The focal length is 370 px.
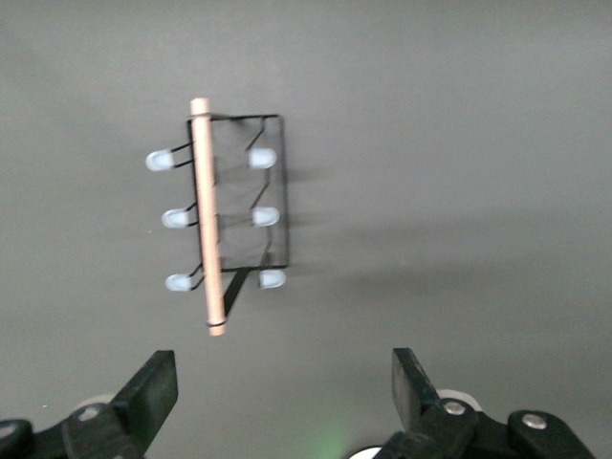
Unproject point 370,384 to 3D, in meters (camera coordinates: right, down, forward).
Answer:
(0.104, 0.256, 0.624)

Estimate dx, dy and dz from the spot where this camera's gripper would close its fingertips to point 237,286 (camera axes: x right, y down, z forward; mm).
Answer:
(-86, 9, 339)

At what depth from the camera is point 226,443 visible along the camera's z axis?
65.4cm

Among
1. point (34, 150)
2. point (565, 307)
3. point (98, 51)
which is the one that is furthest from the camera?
point (565, 307)

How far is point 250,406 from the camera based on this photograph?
63.4cm

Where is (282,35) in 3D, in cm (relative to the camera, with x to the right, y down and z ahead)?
(-3.5, -26.4, 49.1)

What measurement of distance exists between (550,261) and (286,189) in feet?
1.385

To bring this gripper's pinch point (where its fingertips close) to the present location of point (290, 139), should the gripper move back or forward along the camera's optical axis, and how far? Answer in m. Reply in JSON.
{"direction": "forward", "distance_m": 0.360}

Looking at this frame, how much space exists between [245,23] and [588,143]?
20.06 inches

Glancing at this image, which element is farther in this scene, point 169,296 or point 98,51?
point 169,296

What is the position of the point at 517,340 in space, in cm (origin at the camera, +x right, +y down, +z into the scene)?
(34.3, 17.6, 60.3)

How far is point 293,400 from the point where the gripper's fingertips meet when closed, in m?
0.518

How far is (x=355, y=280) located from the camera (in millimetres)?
577

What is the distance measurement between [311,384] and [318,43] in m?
0.526

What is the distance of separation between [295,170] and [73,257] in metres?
0.368

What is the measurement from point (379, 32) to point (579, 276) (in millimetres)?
480

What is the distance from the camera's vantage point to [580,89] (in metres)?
0.508

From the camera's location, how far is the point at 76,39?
493mm

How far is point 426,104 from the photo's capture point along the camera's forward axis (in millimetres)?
513

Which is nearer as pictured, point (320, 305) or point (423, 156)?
point (423, 156)

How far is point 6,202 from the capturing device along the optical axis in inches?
21.49

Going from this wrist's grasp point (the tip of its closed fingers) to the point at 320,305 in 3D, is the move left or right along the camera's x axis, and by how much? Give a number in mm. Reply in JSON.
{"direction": "right", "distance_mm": 29}

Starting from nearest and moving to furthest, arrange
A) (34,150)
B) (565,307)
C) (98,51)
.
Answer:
(98,51)
(34,150)
(565,307)

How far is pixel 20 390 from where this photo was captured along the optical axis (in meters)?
0.624

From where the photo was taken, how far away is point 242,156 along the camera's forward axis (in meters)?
0.531

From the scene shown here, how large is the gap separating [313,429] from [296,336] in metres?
0.186

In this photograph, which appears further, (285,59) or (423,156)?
(423,156)
